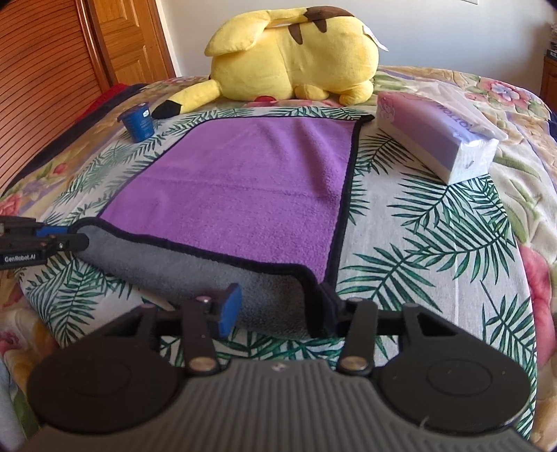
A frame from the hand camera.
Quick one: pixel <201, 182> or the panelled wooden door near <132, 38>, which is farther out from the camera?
the panelled wooden door near <132, 38>

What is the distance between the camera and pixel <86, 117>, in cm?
about 60.2 cm

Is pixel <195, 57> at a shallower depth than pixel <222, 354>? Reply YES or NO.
NO

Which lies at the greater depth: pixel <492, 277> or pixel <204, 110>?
pixel <204, 110>

